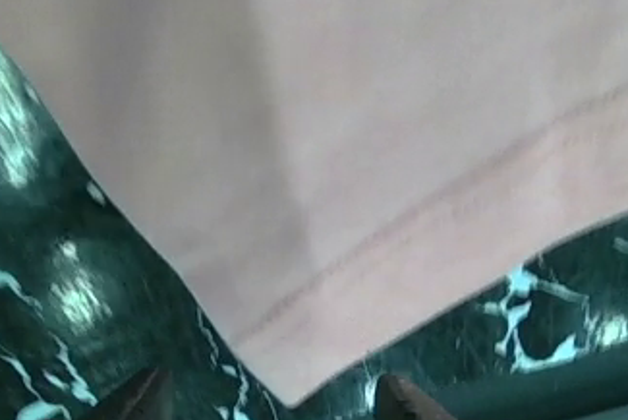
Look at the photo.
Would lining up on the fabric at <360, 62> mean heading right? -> Yes
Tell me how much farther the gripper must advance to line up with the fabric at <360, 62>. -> 6.3 cm
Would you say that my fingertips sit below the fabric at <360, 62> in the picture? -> Yes
